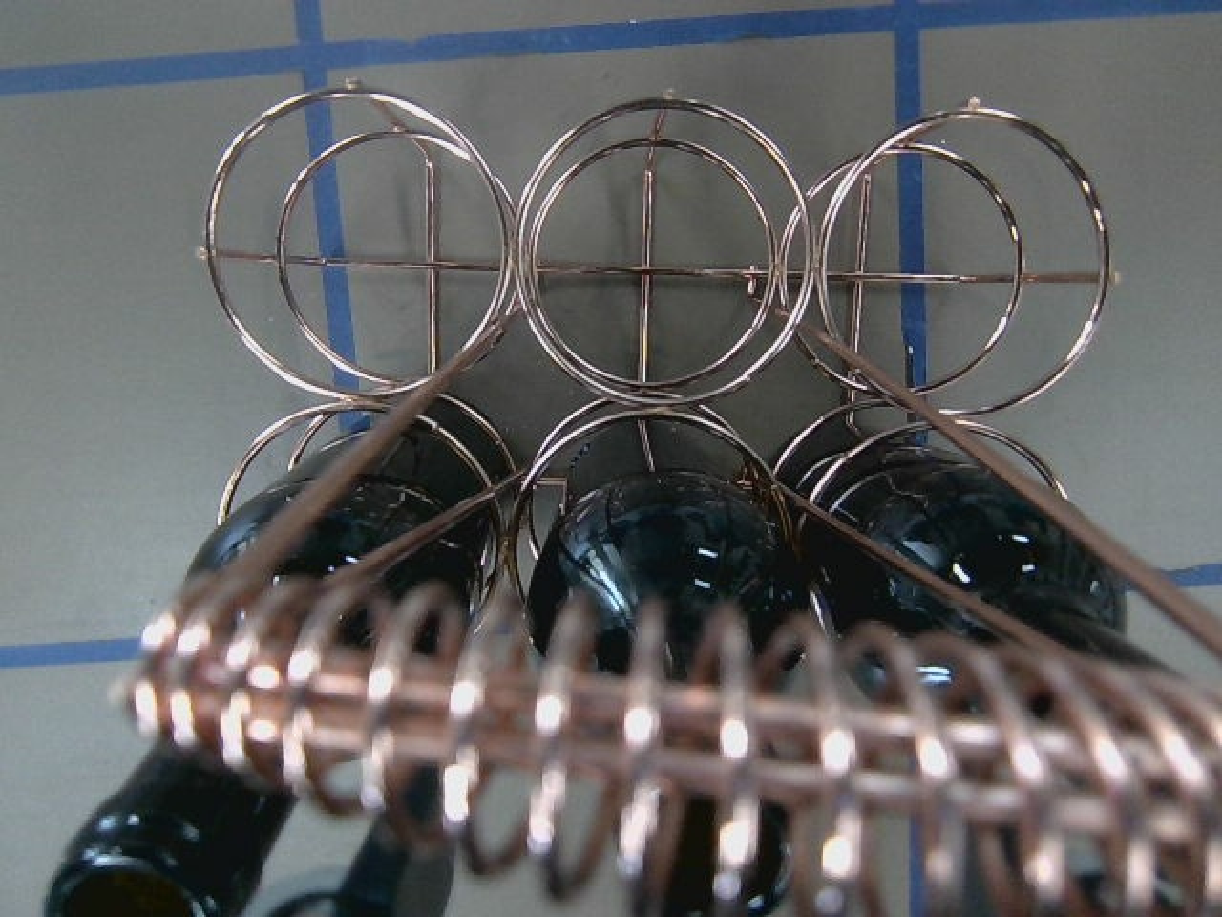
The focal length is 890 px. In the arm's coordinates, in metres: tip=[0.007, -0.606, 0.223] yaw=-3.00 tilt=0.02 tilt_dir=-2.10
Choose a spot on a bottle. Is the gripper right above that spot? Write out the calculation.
Bottle: at (180, 841)
Spot straight below the gripper: (679, 778)
Offset right in the image: about -0.076 m
Offset up in the image: about 0.007 m (measured parallel to the ground, though from here the point appears below the landing spot)
Image right, in the arm's axes = (cos(yaw), sin(yaw)) = (cos(-3.00), sin(-3.00)) = (-0.990, -0.141)
Image up, in the arm's axes = (-sin(yaw), cos(yaw)) = (0.141, -0.990)
Move = offset right * image right + offset up * image up = -0.076 * (-0.990, -0.141) + 0.007 * (0.141, -0.990) = (0.076, 0.004) m
New position = tip + move = (0.007, -0.606) + (0.076, 0.004) = (0.083, -0.602) m
Distance to move = sqrt(0.076^2 + 0.004^2) = 0.076 m
Lined up (within 0.02 m)? 0.076 >= 0.02, so no
